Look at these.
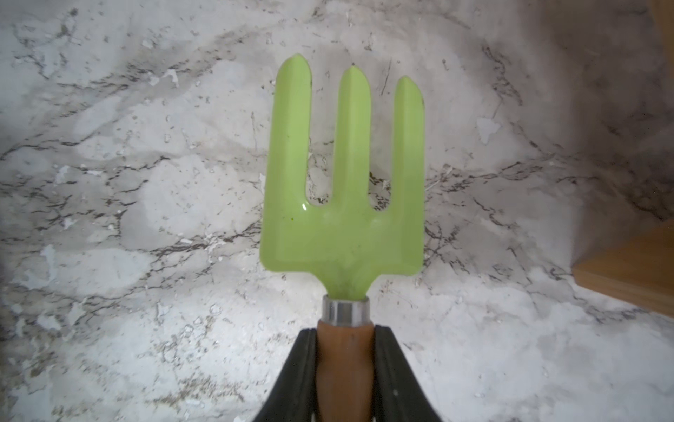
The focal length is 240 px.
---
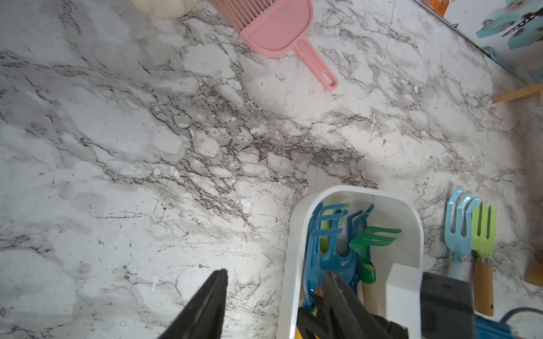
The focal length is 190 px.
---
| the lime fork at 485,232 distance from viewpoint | 35.8cm |
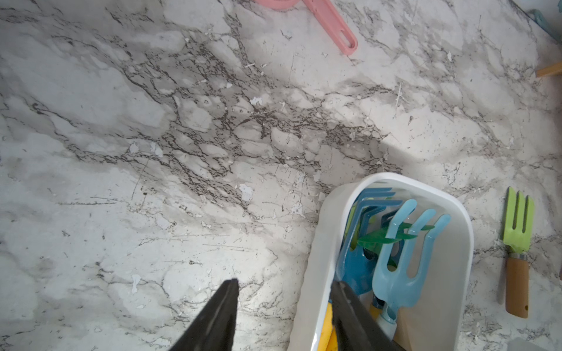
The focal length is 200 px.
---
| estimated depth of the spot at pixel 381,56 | 25.1cm |
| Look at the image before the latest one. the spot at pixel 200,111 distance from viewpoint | 22.3cm |
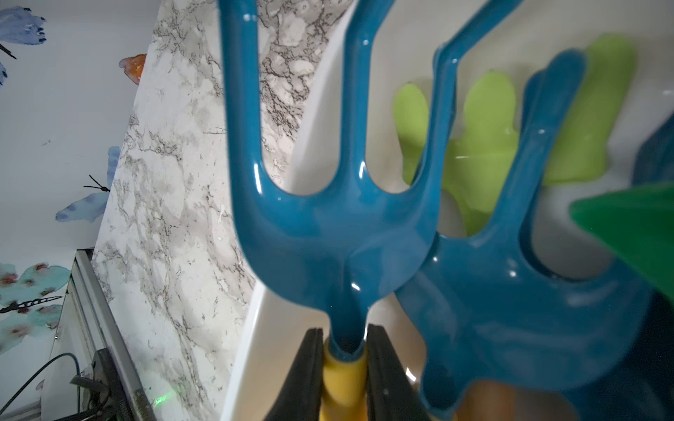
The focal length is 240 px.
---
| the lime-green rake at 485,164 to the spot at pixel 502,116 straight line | 1.7cm |
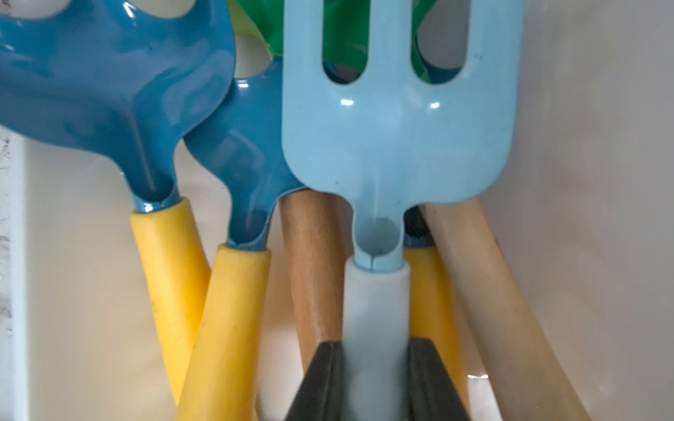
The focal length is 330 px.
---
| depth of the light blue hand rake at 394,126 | 8.1cm |
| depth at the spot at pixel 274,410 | 15.4cm |
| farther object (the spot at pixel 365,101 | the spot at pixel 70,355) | The spot at pixel 70,355 |
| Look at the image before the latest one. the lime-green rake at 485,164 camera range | 9.3cm |
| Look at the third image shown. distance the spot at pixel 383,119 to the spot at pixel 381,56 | 7.6cm |
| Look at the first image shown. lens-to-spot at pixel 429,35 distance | 14.0cm |
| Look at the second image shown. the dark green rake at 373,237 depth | 23.7cm |
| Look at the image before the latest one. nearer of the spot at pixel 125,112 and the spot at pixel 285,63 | The spot at pixel 285,63 |
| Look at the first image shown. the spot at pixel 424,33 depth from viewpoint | 14.0cm |
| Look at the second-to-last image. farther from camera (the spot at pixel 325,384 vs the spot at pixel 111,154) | The spot at pixel 111,154 |
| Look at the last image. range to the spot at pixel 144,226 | 10.3cm |
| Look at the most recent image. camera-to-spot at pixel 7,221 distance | 19.9cm |
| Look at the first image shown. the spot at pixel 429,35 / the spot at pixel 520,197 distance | 10.8cm |
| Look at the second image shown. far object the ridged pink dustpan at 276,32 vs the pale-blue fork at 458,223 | The pale-blue fork |
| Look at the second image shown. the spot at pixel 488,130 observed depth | 38.5cm |
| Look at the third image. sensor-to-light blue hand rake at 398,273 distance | 18.7cm |
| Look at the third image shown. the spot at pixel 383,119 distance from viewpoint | 25.2cm |
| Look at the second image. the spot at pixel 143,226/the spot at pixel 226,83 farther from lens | The spot at pixel 226,83 |
